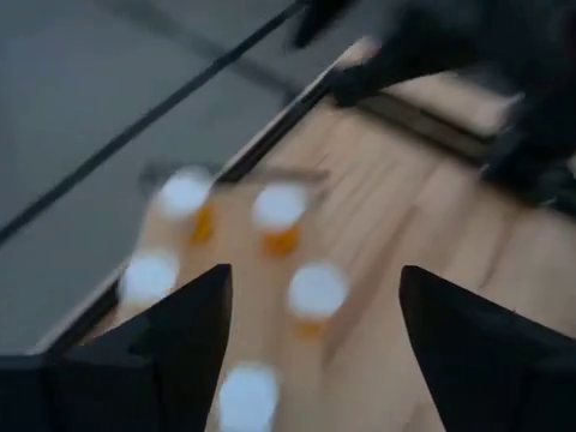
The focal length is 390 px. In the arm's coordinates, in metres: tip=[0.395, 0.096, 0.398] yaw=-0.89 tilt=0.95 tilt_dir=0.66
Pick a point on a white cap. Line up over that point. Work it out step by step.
White cap: pixel (318, 289)
Spot straight below the gripper: (294, 416)
Gap right in the image ≈ 0.018 m
Gap up in the image ≈ 0.082 m
Image right, in the arm's axes = (cos(yaw), sin(yaw)) = (cos(-0.89), sin(-0.89)) = (0.629, -0.777)
Image up, in the arm's axes = (-sin(yaw), cos(yaw)) = (0.777, 0.629)
Move = gap right × image right + gap up × image up = 0.018 × (0.629, -0.777) + 0.082 × (0.777, 0.629) = (0.075, 0.038) m
Goal = tip + move = (0.395, 0.096) + (0.075, 0.038) = (0.470, 0.134) m
Length of the move = √(0.075² + 0.038²) = 0.084 m
Lined up before moving (within 0.02 m)? 0.084 ≥ 0.02, so no
